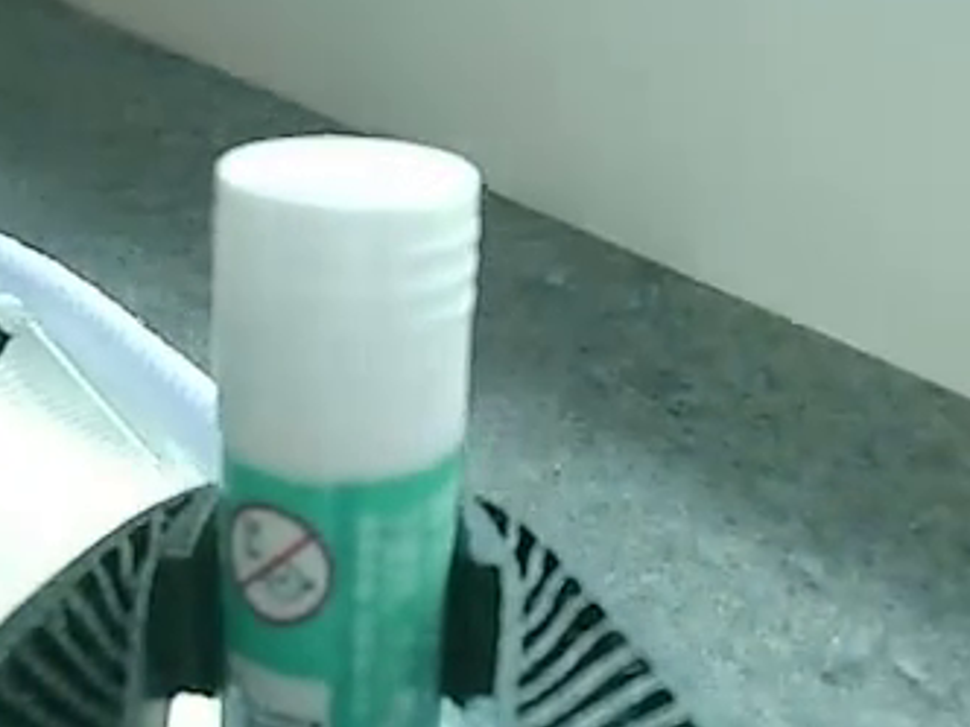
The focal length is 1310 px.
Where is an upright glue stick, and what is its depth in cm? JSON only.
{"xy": [346, 334], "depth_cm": 10.5}
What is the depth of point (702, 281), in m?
0.487
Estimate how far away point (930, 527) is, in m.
0.394
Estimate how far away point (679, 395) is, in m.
0.435
